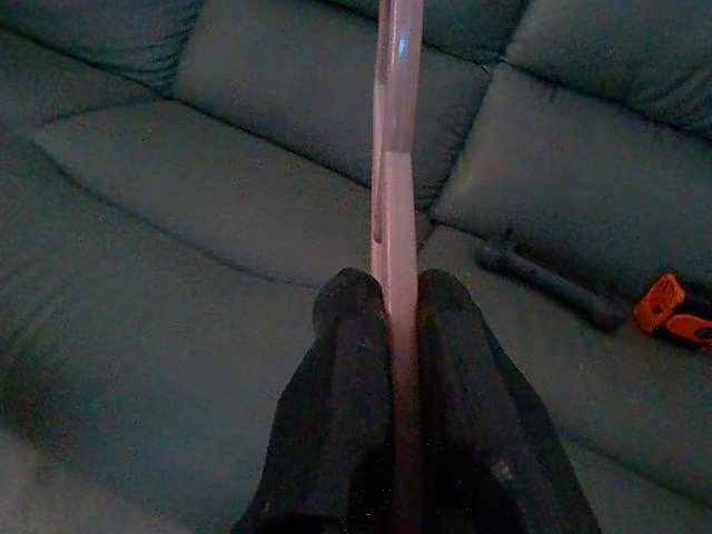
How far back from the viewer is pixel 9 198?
440mm

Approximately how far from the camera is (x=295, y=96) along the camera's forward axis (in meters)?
0.710

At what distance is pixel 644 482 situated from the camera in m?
0.377

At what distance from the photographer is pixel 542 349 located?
1.582ft

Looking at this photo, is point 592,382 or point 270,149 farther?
point 270,149

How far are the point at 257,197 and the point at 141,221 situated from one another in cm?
14.3

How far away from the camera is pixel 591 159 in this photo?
0.637 metres

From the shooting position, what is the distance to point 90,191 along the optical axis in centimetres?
49.7

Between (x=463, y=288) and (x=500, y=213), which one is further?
(x=500, y=213)

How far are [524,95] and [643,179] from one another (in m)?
0.208

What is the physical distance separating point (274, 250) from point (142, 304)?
153 millimetres

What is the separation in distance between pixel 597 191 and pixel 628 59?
186 millimetres

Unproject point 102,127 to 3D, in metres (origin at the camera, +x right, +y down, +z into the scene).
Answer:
(-0.343, -0.182, 0.607)

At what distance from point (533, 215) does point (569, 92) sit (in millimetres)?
195

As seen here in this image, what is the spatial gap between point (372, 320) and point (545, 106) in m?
0.696

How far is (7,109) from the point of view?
1.868 ft

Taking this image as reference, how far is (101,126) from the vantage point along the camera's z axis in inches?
23.99

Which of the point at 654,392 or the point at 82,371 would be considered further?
the point at 654,392

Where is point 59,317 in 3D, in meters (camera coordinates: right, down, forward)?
(-0.250, 0.047, 0.377)

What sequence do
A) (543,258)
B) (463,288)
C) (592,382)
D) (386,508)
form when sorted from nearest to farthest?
1. (386,508)
2. (463,288)
3. (592,382)
4. (543,258)

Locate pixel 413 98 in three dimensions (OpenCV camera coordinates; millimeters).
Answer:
(12, -35, 95)

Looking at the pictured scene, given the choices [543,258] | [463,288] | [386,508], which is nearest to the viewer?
[386,508]

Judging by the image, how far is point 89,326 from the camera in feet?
1.225
